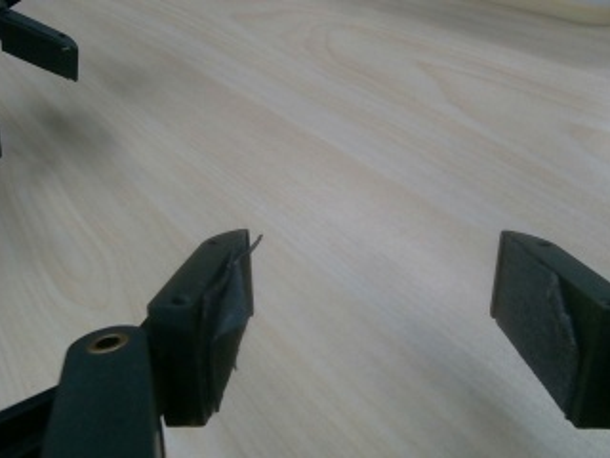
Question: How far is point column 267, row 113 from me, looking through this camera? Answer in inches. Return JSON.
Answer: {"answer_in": 9.3}

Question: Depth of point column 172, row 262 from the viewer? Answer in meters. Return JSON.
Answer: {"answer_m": 0.199}

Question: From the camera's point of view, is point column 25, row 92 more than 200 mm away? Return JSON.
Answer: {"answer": true}

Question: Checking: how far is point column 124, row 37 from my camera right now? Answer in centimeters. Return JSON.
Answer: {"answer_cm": 34.1}

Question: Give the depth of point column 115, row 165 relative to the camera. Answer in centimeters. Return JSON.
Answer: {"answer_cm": 25.3}

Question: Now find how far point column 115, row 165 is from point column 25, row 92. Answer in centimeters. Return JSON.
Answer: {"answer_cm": 15.1}

